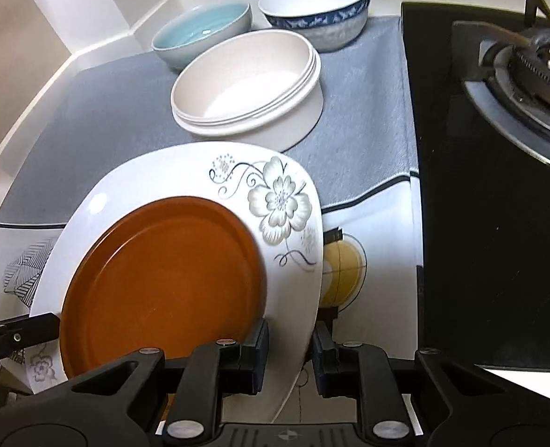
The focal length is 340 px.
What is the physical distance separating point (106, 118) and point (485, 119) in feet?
1.340

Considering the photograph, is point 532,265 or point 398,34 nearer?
point 532,265

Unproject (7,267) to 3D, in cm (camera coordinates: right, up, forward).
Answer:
(-29.8, -4.3, 30.4)

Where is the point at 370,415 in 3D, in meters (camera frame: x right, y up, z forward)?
(0.018, -0.037, 0.058)

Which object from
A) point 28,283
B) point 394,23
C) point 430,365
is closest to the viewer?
point 430,365

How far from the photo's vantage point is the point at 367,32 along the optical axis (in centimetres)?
32.3

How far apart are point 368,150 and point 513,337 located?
0.148 meters

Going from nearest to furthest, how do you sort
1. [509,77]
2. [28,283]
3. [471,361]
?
1. [471,361]
2. [509,77]
3. [28,283]

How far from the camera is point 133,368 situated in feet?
0.263

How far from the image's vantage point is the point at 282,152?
0.267 metres

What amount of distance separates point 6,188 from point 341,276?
516 millimetres

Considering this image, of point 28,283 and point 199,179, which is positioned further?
point 28,283

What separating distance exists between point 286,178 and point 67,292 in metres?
0.152

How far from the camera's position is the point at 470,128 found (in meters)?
0.228

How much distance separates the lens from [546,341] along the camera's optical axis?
0.140m

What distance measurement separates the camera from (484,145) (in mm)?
216

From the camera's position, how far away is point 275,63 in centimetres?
30.0

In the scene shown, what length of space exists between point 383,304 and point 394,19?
0.318 meters

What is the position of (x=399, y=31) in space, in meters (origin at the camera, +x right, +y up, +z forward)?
(0.119, 0.189, 0.291)

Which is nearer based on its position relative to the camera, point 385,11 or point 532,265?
point 532,265

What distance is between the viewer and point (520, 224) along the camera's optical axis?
17.9cm

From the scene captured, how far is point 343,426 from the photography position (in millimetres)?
56

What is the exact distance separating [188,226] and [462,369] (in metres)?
0.155
